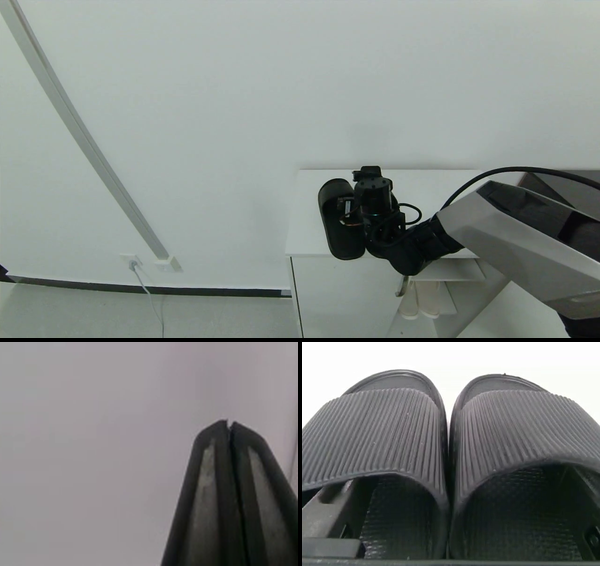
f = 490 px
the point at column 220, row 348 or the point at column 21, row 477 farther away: point at column 21, row 477
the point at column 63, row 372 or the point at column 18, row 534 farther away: point at column 18, row 534
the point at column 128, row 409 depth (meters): 0.77
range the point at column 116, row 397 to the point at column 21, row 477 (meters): 0.25
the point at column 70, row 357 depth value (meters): 0.71
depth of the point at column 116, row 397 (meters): 0.76
